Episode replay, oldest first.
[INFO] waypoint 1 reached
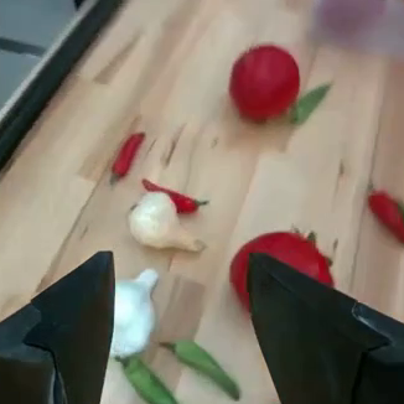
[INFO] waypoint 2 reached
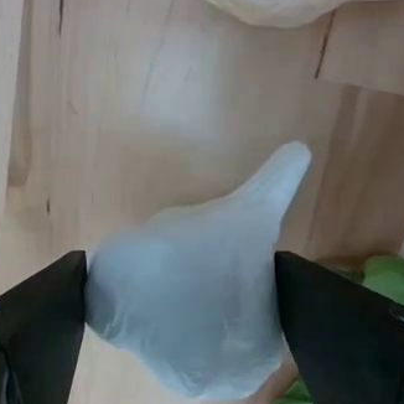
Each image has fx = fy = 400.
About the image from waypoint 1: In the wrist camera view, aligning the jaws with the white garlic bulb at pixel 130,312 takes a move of 20mm left and 113mm down.
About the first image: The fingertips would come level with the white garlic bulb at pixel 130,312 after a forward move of 141mm.
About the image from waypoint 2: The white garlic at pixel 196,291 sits 11mm from the gripper's fingertips.
